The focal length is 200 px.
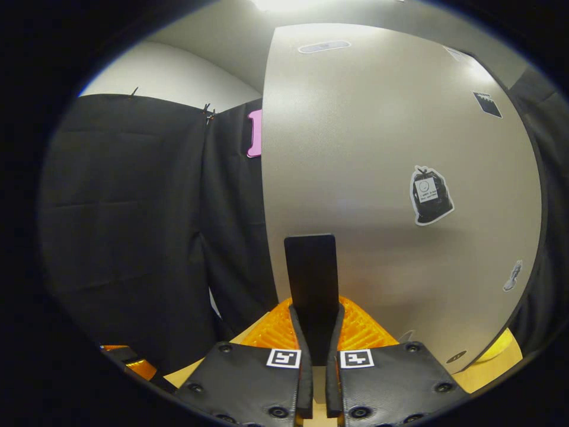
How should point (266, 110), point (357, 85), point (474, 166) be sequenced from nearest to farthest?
1. point (474, 166)
2. point (357, 85)
3. point (266, 110)

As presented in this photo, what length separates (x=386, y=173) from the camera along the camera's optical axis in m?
0.136

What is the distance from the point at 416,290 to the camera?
0.127m

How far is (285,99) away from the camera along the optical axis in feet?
0.553

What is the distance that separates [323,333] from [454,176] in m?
0.183

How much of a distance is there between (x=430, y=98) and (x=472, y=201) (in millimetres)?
124

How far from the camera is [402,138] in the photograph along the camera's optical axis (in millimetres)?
128

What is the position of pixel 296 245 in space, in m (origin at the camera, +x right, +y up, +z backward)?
(0.007, -0.022, -0.114)

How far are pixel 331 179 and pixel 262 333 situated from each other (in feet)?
0.455

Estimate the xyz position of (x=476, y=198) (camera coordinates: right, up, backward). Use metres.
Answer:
(0.170, 0.017, -0.103)

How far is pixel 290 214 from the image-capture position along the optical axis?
0.165 m

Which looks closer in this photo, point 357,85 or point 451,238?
point 451,238

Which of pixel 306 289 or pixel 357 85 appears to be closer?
pixel 306 289

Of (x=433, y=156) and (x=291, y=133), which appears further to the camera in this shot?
(x=291, y=133)

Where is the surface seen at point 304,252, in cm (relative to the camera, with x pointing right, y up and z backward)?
(1.2, -2.7, -11.2)

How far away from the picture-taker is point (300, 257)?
0.370 ft

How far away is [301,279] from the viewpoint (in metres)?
0.112

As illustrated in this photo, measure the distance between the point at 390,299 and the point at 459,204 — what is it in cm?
11.8

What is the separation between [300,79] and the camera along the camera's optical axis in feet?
0.538

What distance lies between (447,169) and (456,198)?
1.22 inches

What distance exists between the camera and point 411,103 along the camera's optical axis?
4.76 inches

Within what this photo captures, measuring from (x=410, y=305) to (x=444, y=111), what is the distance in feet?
0.727

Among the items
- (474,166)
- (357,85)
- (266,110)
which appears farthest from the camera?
(266,110)
